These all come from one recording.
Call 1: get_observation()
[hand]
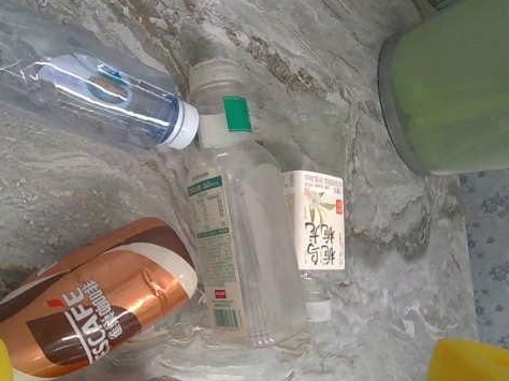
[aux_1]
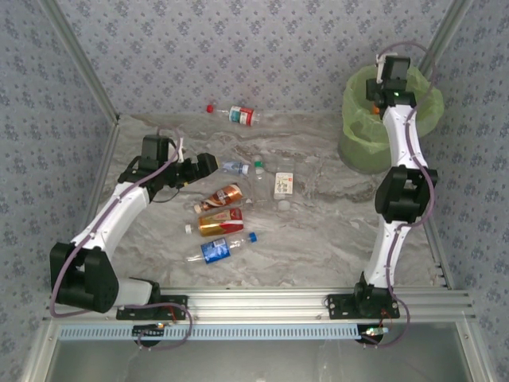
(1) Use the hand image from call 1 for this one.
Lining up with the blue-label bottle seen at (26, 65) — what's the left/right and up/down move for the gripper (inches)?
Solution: 3.7 in to the left, then 1.8 in up.
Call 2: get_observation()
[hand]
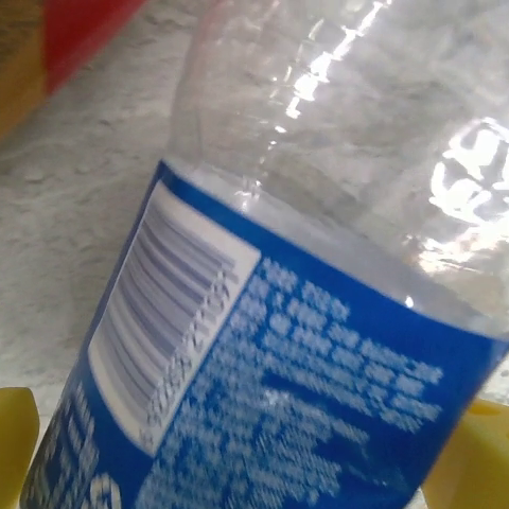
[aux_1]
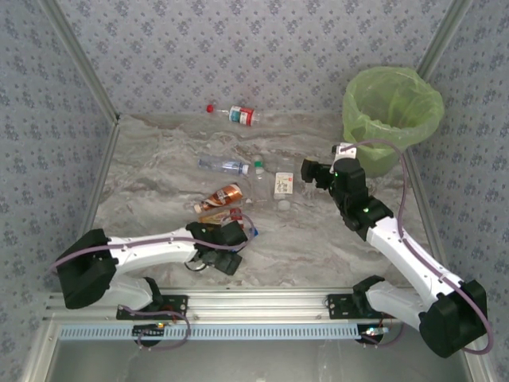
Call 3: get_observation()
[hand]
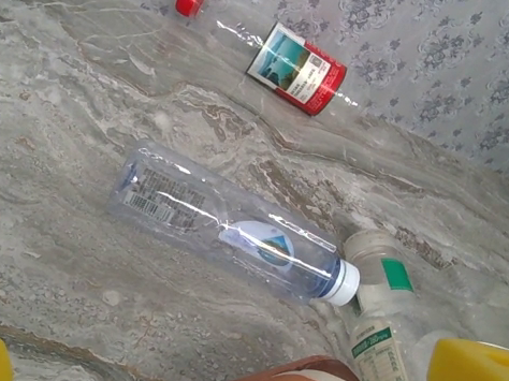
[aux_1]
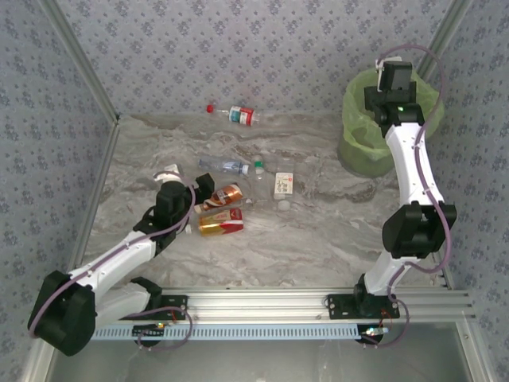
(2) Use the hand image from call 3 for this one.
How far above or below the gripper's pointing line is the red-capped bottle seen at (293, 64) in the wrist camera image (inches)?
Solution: 0.6 in up.
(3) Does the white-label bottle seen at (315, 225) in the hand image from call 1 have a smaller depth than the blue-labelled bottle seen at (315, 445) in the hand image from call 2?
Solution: Nope.
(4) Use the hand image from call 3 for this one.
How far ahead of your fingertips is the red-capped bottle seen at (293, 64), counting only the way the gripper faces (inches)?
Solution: About 15.0 in.
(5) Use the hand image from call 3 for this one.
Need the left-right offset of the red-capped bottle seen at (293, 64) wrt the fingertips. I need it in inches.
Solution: 3.0 in to the right.
